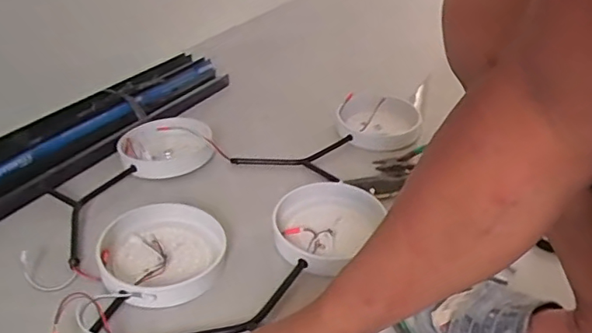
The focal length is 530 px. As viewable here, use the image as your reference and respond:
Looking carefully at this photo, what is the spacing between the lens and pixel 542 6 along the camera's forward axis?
11.19 inches

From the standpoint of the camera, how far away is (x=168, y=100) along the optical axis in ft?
3.15

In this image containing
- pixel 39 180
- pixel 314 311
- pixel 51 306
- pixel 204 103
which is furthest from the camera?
pixel 204 103

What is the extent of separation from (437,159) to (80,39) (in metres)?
1.16

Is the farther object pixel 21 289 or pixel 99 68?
pixel 99 68

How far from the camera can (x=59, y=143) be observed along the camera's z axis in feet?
2.59

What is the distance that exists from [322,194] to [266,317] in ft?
0.70

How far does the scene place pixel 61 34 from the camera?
4.163 feet

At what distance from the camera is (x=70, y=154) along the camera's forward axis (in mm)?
788

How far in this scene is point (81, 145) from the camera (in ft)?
2.65

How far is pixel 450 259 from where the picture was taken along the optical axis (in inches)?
13.68

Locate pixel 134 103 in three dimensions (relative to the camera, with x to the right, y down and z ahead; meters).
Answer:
(-0.275, -0.108, 0.907)

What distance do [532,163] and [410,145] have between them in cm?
59.3

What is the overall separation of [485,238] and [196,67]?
0.82 m

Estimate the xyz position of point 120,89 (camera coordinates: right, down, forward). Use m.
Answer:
(-0.299, -0.130, 0.907)

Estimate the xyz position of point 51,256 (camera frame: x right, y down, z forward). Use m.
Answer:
(-0.287, 0.105, 0.625)

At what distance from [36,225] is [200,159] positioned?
0.25 meters

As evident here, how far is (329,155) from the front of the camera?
873 millimetres

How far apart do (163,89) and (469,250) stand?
28.82 inches

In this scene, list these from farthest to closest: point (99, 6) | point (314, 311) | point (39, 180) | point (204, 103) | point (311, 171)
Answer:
point (99, 6) → point (204, 103) → point (311, 171) → point (39, 180) → point (314, 311)

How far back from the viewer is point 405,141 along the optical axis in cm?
89.6

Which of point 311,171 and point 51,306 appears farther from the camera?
point 311,171

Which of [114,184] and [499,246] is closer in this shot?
[499,246]
